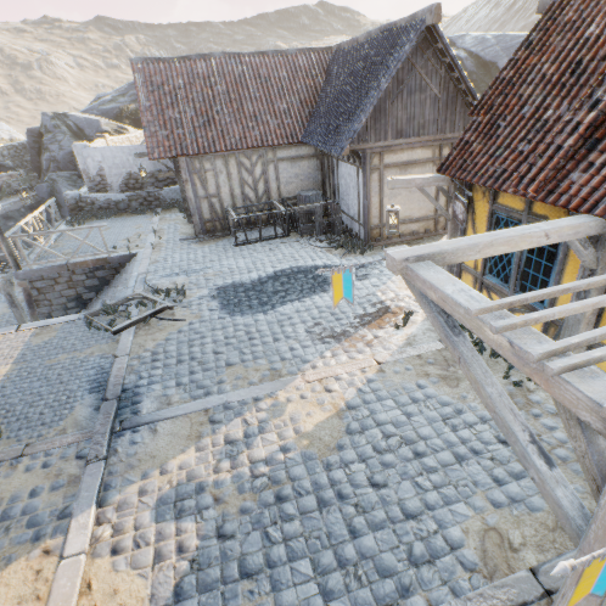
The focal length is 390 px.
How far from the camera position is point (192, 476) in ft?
18.0

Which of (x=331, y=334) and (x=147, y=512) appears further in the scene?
(x=331, y=334)

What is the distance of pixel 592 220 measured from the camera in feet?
15.0

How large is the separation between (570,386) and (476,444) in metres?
3.50

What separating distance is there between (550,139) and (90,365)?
9.27 m

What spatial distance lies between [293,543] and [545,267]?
18.1ft

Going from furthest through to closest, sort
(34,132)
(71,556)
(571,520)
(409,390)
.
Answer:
1. (34,132)
2. (409,390)
3. (71,556)
4. (571,520)

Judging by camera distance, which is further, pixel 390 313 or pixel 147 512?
pixel 390 313

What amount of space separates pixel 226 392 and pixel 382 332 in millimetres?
3417

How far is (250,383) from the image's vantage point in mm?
7152

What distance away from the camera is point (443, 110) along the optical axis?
1140 cm

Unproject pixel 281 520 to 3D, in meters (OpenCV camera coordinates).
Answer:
(-0.25, 2.69, 4.75)

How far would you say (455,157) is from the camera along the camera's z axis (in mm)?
7550

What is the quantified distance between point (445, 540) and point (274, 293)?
281 inches

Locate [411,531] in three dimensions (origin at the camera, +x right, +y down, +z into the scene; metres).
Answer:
(1.29, 2.68, 4.43)

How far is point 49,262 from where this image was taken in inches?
545

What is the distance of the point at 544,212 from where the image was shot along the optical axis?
596 centimetres

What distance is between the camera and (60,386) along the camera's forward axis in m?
7.75

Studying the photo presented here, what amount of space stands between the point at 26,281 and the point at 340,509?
1377cm

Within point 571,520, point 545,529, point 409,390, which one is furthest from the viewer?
point 409,390

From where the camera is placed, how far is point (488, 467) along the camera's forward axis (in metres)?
5.04

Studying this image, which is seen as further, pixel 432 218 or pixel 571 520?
pixel 432 218

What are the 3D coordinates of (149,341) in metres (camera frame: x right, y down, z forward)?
(-3.41, 0.87, 8.86)
